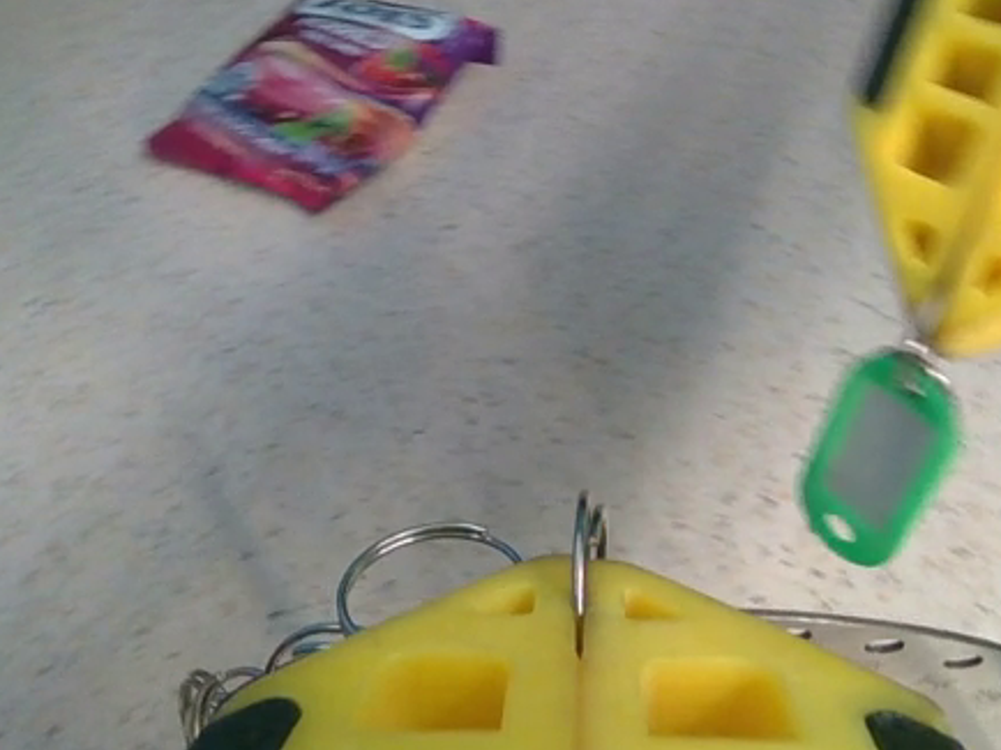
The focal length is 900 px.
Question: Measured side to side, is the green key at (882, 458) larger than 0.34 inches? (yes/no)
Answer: Yes

